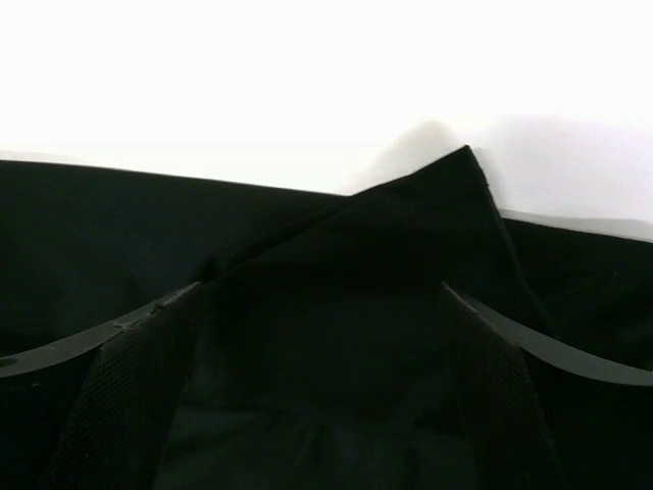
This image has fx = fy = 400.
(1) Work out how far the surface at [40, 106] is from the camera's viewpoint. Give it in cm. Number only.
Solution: 19.4
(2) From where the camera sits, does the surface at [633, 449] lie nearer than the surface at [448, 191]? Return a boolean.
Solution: True
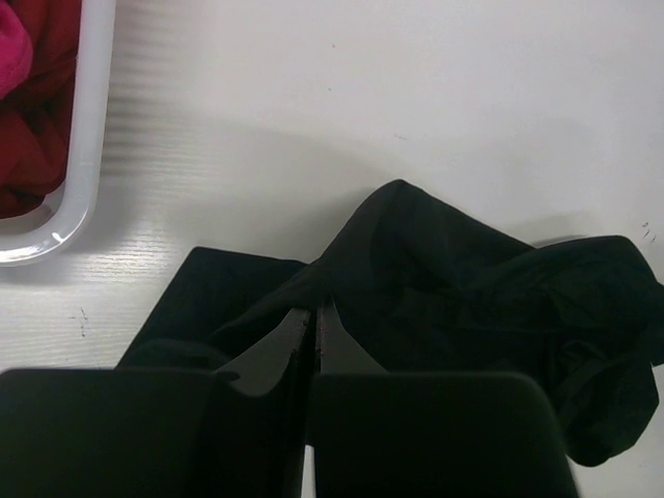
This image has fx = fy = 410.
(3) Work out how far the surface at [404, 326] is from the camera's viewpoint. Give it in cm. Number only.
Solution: 36.2
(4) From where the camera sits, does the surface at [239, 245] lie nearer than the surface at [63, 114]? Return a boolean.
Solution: False
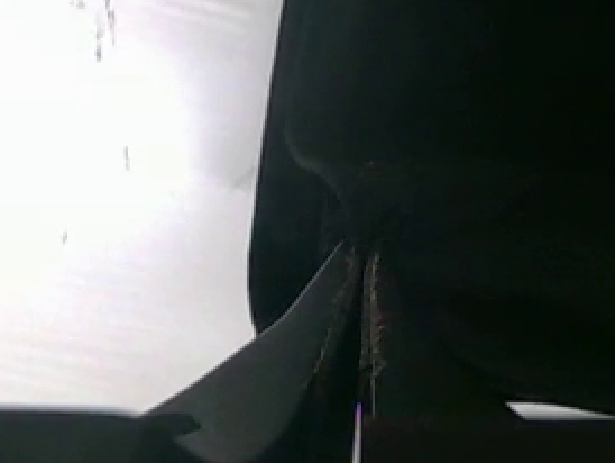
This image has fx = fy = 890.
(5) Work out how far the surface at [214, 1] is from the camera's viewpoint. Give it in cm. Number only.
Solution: 22.4
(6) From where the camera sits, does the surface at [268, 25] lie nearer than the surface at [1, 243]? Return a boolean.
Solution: True
